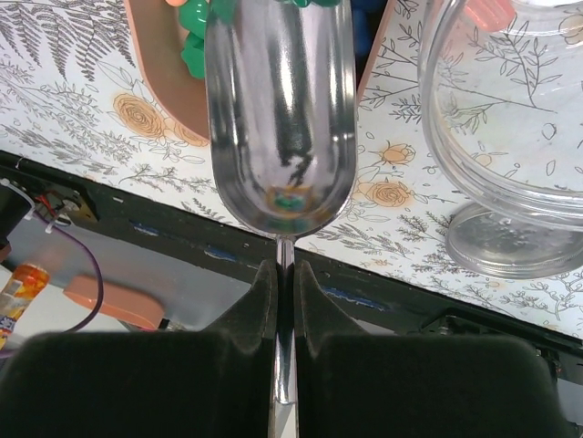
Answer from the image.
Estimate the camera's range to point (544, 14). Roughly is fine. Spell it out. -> fourteen centimetres
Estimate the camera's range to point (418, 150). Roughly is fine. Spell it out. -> twenty-one centimetres
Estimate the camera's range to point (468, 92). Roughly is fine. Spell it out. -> seventeen centimetres
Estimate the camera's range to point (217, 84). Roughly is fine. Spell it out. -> eleven centimetres
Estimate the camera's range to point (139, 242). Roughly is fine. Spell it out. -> forty-six centimetres
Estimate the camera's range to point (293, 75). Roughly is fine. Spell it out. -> eleven centimetres
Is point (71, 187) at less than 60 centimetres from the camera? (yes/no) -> yes
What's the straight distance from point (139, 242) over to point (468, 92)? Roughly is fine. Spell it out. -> forty-one centimetres
